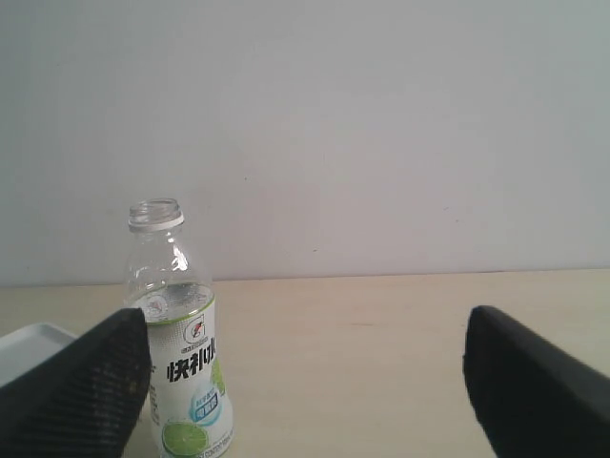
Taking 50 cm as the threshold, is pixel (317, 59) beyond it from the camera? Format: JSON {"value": true}
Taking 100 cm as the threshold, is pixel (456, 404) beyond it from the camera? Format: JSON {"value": false}
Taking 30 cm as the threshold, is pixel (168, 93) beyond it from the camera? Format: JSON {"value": true}
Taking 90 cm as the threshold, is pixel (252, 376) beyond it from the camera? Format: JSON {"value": false}
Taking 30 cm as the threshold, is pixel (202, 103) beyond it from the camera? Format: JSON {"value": true}
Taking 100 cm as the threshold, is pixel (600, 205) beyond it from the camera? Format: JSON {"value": false}
